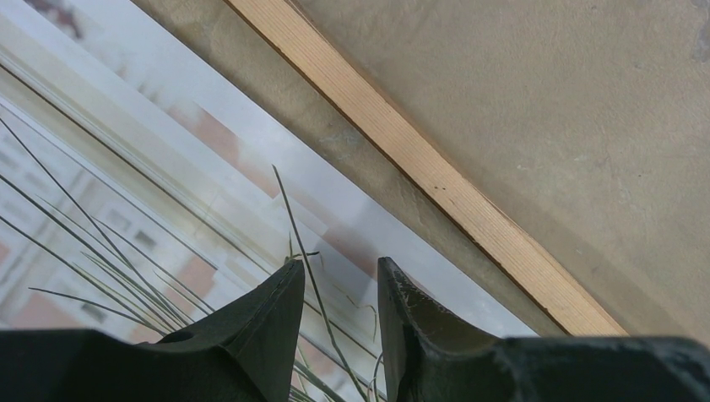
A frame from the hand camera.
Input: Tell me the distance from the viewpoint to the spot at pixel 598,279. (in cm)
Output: approx. 16.7 centimeters
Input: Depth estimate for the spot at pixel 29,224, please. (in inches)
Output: approx. 6.4 inches
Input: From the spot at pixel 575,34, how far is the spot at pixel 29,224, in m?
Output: approx. 0.257 meters
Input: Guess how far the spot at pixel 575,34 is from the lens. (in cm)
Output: approx. 15.7 centimeters
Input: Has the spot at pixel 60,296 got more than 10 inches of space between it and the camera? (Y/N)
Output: N
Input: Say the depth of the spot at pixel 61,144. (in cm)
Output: approx. 16.0 centimeters
